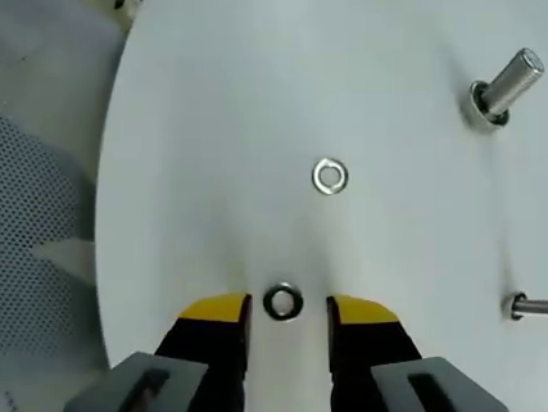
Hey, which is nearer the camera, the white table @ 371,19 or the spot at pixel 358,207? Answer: the spot at pixel 358,207
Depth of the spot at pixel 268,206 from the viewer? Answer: ~13.5 cm
